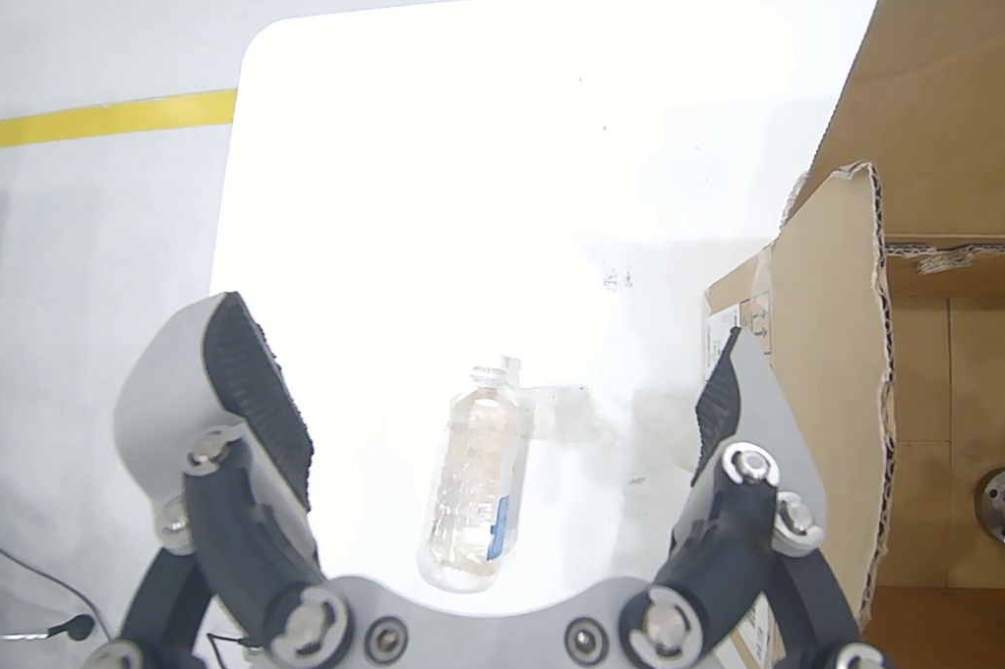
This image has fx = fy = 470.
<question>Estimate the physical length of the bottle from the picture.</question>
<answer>209mm</answer>
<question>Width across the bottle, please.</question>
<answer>67mm</answer>
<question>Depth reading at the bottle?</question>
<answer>407mm</answer>
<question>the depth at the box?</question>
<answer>349mm</answer>
